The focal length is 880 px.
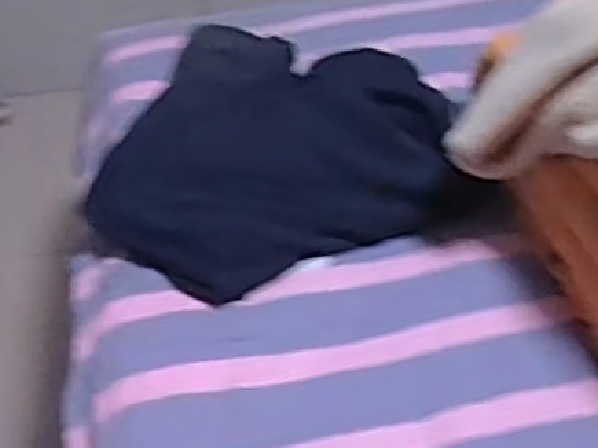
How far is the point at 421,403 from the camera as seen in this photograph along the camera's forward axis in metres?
0.748

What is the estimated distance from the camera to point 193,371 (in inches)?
30.89

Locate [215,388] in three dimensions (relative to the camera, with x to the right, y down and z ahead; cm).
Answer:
(-7.6, 14.7, 78.4)

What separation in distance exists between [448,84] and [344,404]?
40.8 cm

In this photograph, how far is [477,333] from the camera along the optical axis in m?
0.778

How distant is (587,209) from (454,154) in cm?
13.2

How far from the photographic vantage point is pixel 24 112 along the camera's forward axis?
1800 millimetres

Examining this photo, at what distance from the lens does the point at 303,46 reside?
1.083m

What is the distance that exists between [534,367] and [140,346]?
34.7 cm

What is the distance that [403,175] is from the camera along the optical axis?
0.903 metres

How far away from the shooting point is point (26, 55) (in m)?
1.772

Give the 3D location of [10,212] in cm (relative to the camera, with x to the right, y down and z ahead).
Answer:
(-60.6, -2.4, 182.3)

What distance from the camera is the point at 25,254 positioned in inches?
69.75

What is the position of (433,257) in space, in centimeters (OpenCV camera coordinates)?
(12.8, 3.2, 84.4)

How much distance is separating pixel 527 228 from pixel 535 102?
0.444 feet

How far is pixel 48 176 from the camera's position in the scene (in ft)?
5.907

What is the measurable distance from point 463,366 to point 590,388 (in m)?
0.103

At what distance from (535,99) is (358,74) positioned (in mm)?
261
